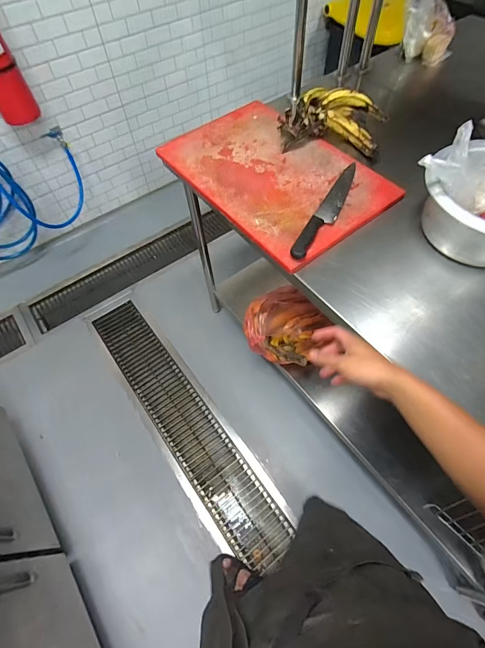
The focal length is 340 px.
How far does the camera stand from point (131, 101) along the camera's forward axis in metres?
1.732

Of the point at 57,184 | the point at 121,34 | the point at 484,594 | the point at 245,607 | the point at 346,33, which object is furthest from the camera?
the point at 57,184

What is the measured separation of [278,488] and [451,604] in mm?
634

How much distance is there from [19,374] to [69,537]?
0.764 meters

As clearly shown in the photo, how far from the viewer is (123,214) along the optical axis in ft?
7.005

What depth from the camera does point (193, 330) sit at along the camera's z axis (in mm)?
1586

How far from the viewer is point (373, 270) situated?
0.738m

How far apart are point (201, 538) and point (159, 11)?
7.431 feet

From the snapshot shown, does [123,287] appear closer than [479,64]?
No

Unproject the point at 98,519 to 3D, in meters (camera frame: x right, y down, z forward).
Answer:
(-0.553, 0.746, 1.289)

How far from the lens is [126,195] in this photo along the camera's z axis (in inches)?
81.18

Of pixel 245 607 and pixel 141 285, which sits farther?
pixel 141 285

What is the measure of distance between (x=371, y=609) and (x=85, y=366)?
154.4cm

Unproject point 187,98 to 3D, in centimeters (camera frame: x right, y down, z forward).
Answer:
(-31.1, -127.0, 191.5)

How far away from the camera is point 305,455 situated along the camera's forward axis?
135.4 centimetres

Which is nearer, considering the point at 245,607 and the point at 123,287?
the point at 245,607

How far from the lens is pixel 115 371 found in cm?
158.8

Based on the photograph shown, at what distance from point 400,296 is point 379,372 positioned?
1.057 ft

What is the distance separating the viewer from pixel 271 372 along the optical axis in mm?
1422

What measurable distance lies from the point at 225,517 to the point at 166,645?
0.405m

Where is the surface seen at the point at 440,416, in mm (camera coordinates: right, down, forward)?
(235, 110, 403)

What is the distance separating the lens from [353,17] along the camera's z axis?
107.3 cm

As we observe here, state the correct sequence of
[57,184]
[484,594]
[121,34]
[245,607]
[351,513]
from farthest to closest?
[57,184]
[121,34]
[351,513]
[484,594]
[245,607]
